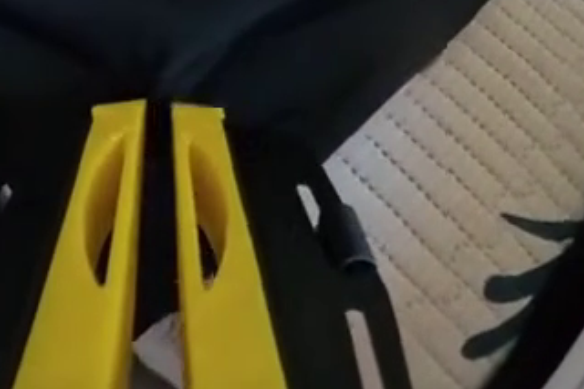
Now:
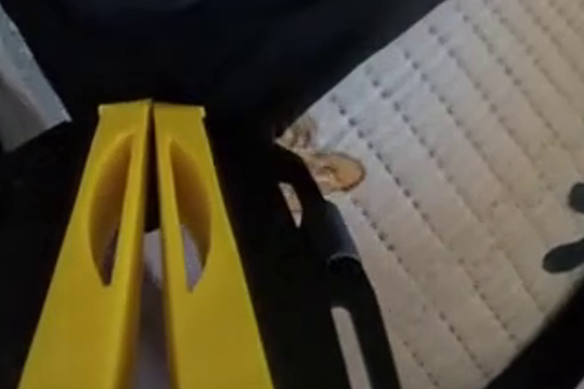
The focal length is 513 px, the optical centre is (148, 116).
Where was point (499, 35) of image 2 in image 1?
[407, 150]
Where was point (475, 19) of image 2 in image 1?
[383, 138]
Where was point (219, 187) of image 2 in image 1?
on the gripper
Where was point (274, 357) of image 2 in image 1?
on the gripper
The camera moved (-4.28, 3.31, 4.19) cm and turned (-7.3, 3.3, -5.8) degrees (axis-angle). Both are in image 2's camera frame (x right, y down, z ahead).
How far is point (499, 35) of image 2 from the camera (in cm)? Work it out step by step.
Same point in image 1: (407, 150)
Lens distortion: too large to triangulate
Depth by eye ~ 19.2 cm
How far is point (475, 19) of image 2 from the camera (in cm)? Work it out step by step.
Same point in image 1: (383, 138)
Lens distortion: too large to triangulate
Depth by eye ~ 19.5 cm
